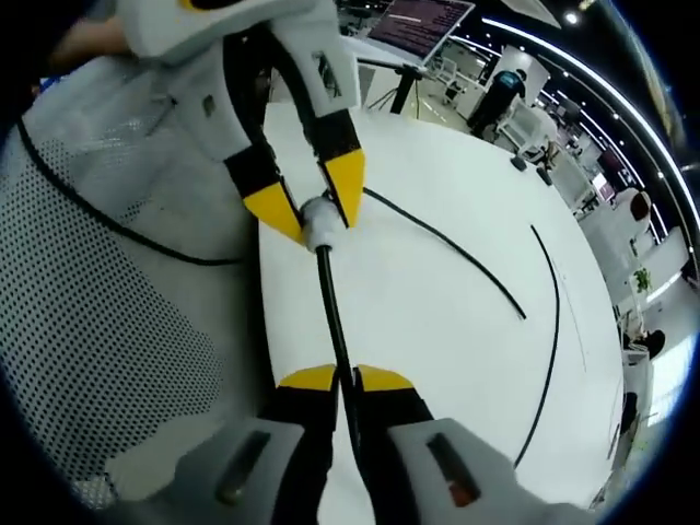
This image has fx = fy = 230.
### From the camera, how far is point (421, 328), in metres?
0.227 m.

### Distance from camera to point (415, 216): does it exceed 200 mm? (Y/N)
Y.

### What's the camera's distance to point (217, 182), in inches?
9.8 in.

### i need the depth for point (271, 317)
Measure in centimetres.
19.4 cm.

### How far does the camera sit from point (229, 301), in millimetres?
190 mm.

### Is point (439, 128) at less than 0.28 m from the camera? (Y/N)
N.

